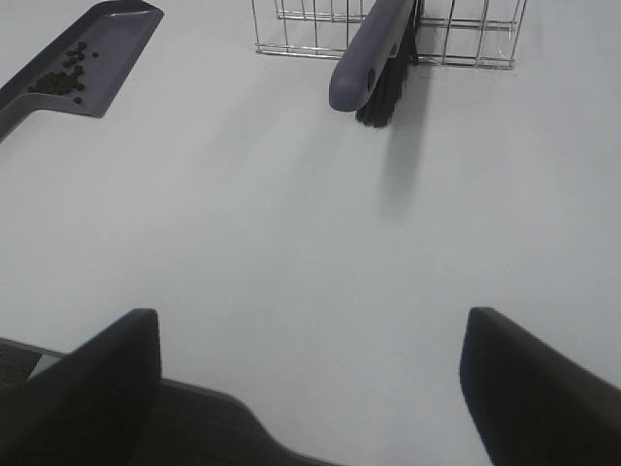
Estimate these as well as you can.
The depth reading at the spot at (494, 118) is 49.0 centimeters.
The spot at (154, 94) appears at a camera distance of 55.0 centimeters.
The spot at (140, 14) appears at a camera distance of 66.1 centimeters.
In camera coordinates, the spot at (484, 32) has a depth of 58.7 centimeters.
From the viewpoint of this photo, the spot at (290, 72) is 56.3 centimeters away.
